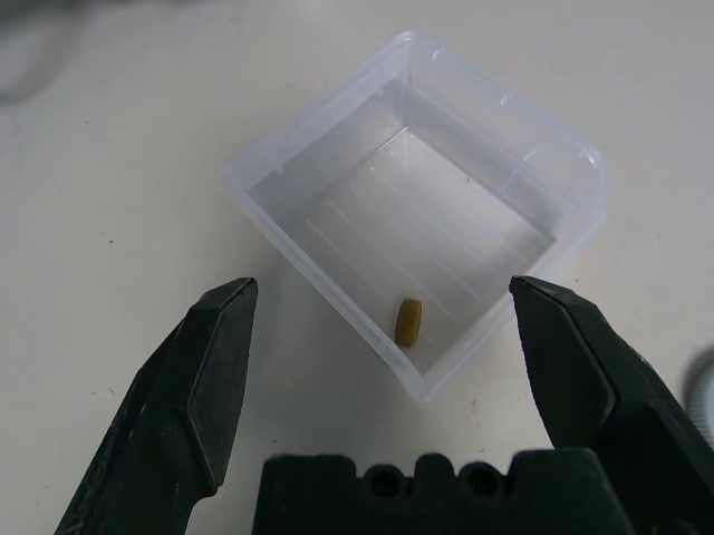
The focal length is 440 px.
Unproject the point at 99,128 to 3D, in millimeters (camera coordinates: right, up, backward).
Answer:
(-137, 75, -240)

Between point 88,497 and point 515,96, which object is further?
point 515,96

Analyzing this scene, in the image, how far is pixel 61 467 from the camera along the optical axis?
16.4 cm

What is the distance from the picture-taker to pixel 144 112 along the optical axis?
0.242 m

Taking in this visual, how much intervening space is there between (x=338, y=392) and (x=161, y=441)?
0.101 meters

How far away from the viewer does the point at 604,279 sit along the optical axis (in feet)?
0.576

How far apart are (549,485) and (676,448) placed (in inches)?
0.99

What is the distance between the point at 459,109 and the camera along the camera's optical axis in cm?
20.6

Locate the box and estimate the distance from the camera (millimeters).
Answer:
[418, 217], 195 millimeters

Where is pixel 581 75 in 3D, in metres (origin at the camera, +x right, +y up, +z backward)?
(0.118, 0.097, -0.222)

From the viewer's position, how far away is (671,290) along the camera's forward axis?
0.560 ft

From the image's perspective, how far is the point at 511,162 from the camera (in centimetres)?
19.8

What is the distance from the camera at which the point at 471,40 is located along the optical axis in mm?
240

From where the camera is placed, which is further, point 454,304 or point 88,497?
point 454,304

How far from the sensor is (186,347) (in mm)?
86

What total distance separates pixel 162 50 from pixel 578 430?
0.288m

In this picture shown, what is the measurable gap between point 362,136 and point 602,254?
0.389ft

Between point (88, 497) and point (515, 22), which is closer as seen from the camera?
point (88, 497)
